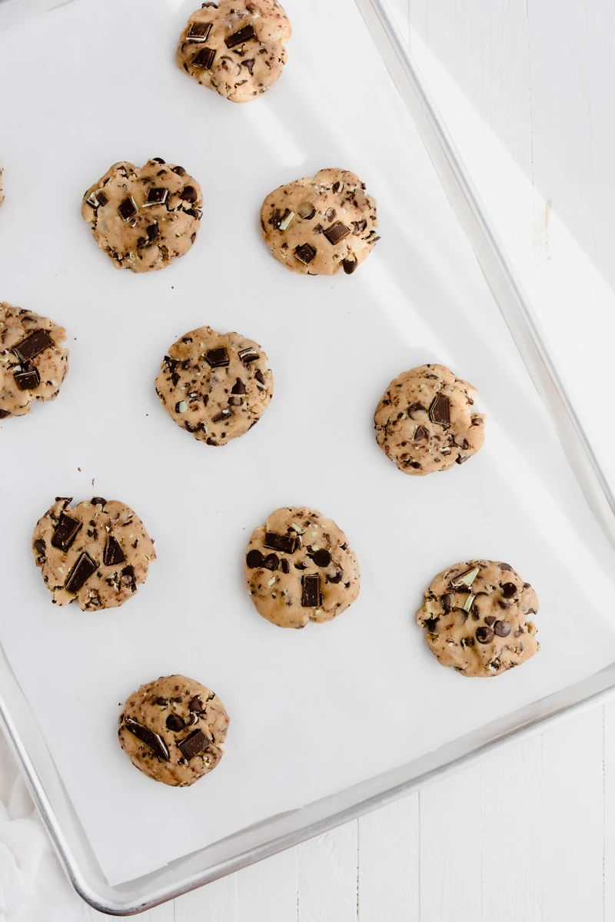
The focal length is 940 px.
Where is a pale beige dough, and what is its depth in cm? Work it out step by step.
Location: (480, 618)
Opposite edges: (430, 585), (533, 655)
Size in the image = √((533 − 430)² + (655 − 585)²) = 125 px
Physical size ≈ 7.0 cm
Distance = focal length × physical size ÷ size in the image = 940 × 7.0 ÷ 125 = 52.6 cm
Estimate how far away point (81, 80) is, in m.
0.542
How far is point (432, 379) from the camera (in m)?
0.536
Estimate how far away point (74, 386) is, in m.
0.540
